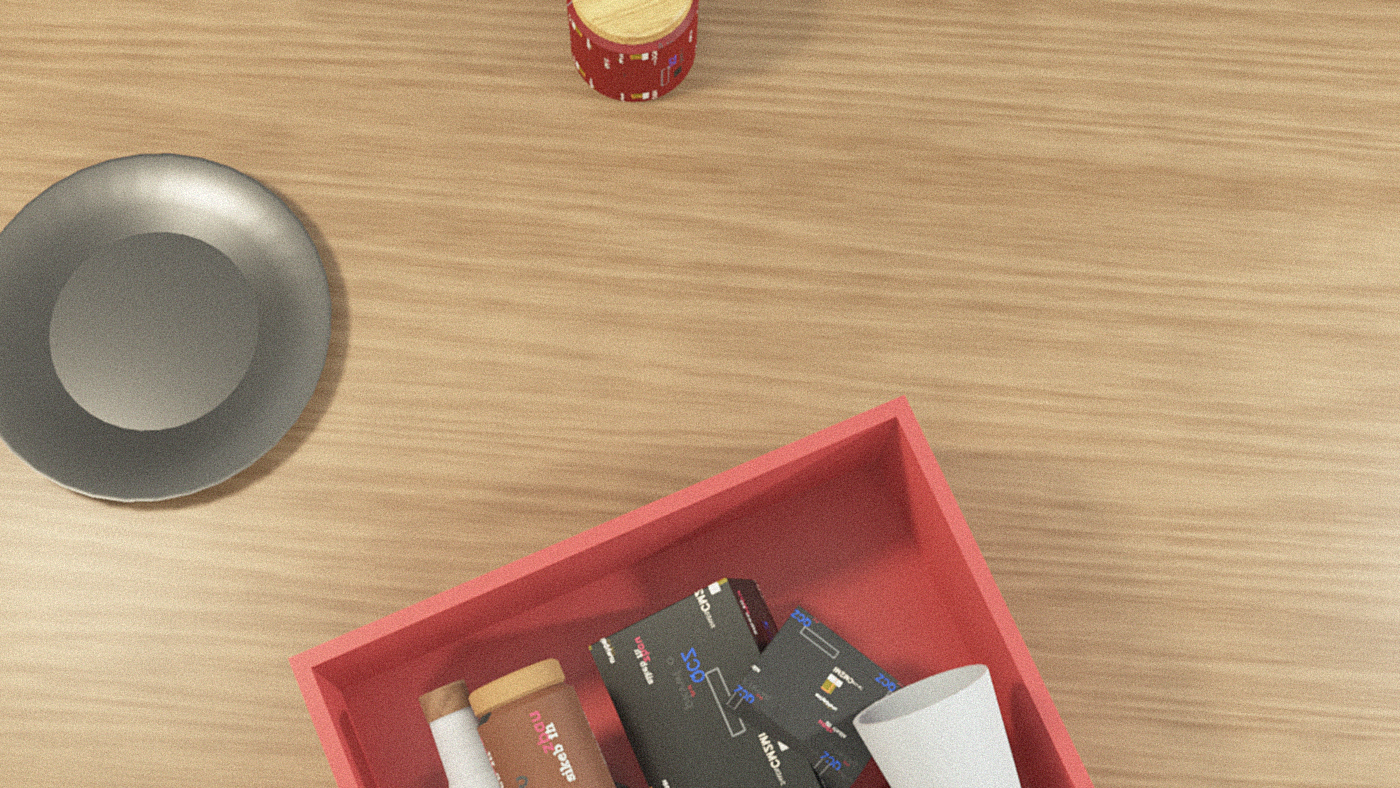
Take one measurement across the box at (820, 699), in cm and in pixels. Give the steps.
Actual span ≈ 7.5 cm
Edges: (786, 746), (858, 650)
Apparent span = sqrt((858 - 786)^2 + (746 - 650)^2) = 120 px
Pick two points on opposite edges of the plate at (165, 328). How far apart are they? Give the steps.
Actual span ≈ 23.8 cm
Edges: (165, 153), (165, 498)
Apparent span = 498 - 153 = 345 px
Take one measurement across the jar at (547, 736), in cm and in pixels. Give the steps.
Actual span ≈ 6.1 cm
Edges: (490, 761), (587, 720)
Apparent span = sqrt((587 - 490)^2 + (761 - 720)^2) = 105 px
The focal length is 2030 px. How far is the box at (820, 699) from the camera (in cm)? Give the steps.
Distance from the camera = focal length * actual span / apparent span = 2030 * 7.5 / 120 = 126.9 cm
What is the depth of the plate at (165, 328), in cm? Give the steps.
Distance from the camera = focal length * actual span / apparent span = 2030 * 23.8 / 345 = 140.0 cm
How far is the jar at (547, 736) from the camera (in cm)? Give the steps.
Distance from the camera = focal length * actual span / apparent span = 2030 * 6.1 / 105 = 117.9 cm
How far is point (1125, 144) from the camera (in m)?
1.410
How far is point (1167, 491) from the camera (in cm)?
134.6
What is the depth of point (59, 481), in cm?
131.2
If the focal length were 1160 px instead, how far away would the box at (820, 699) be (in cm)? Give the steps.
Distance from the camera = focal length * actual span / apparent span = 1160 * 7.5 / 120 = 72.5 cm
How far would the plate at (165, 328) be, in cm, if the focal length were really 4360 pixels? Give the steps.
Distance from the camera = focal length * actual span / apparent span = 4360 * 23.8 / 345 = 300.8 cm
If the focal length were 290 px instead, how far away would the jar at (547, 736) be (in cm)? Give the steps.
Distance from the camera = focal length * actual span / apparent span = 290 * 6.1 / 105 = 16.8 cm
